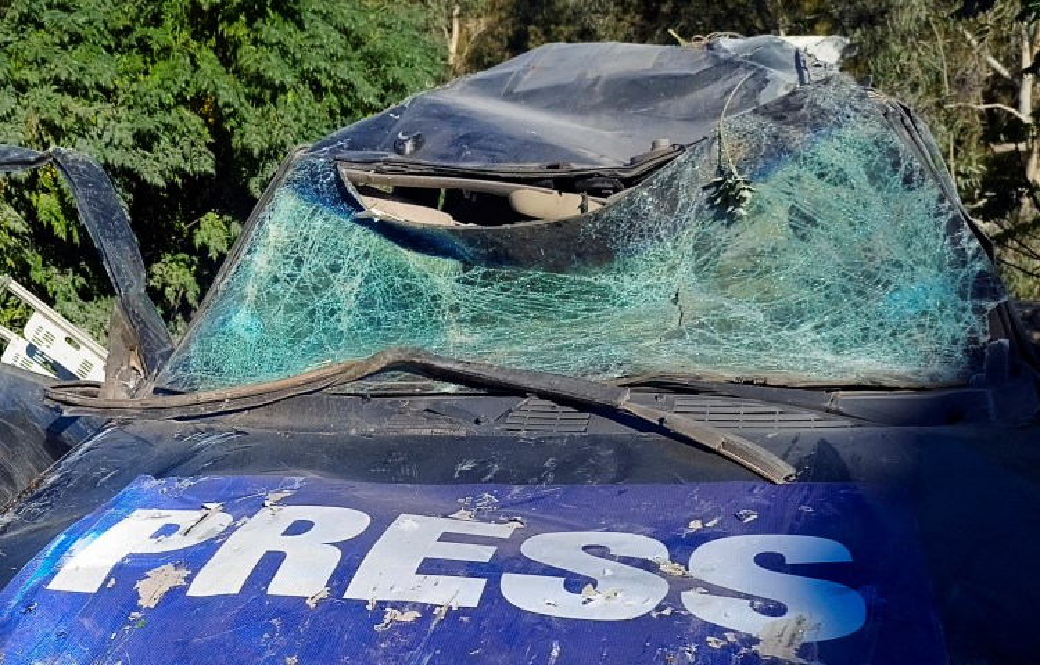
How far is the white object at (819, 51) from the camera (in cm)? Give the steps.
Opposite edges: (781, 38), (848, 38)
True size ~ 26.8 cm
Size in the image = 848 - 781 = 67 px
Focal length ~ 1260 px
Depth = focal length * true size / size in the image = 1260 * 26.8 / 67 = 504.0 cm
